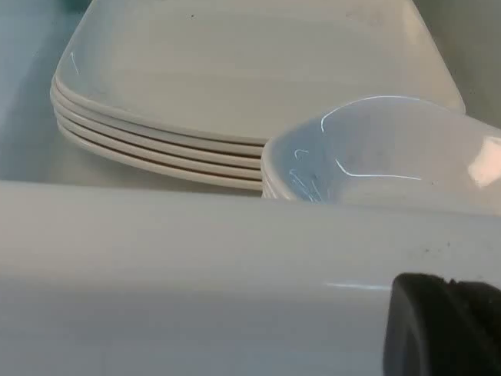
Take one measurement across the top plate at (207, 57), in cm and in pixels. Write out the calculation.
True span ≈ 22.6 cm
Opposite edges: (68, 45), (448, 72)
Span in pixels = sqrt((448 - 68)^2 + (72 - 45)^2) = 381 px
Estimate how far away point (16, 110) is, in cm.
46.4
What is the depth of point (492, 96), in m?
0.482
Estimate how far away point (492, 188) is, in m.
0.292
